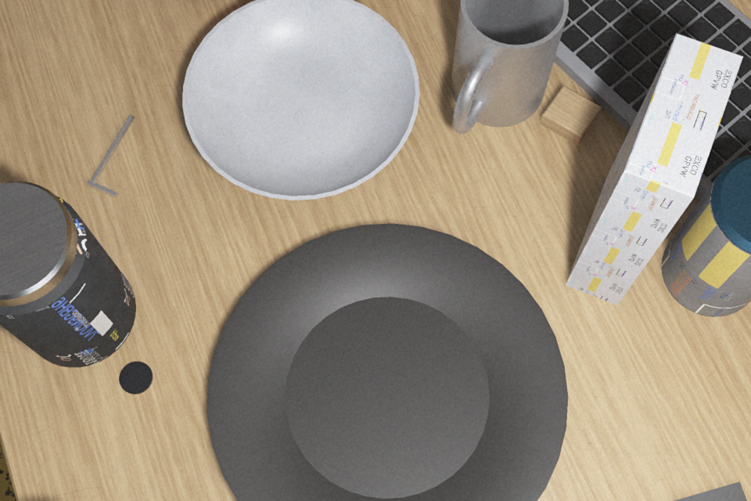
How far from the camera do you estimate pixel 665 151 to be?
20.43 inches

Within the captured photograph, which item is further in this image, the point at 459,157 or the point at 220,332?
the point at 459,157

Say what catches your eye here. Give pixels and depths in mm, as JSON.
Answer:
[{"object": "bowl", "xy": [300, 96], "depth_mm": 738}, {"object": "block", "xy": [570, 115], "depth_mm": 715}]

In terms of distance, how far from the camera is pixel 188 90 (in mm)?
709

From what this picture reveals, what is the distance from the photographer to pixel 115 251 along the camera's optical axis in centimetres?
70.1

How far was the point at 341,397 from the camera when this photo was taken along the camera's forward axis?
659 mm

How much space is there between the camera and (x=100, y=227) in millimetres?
708

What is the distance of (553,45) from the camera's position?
650mm

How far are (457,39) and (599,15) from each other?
134 millimetres

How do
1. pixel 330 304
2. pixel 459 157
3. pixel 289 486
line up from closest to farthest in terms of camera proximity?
pixel 289 486, pixel 330 304, pixel 459 157

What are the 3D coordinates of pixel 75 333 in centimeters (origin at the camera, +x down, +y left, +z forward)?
(5.0, 18.2, 60.8)

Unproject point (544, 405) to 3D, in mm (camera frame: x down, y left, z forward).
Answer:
(100, -109, 647)

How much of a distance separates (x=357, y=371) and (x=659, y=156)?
25.1 centimetres

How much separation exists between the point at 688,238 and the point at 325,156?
0.26m

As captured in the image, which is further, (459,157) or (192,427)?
(459,157)

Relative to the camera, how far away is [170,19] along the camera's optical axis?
2.517 feet

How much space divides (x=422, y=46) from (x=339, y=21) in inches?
2.58

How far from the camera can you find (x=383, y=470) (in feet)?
2.11
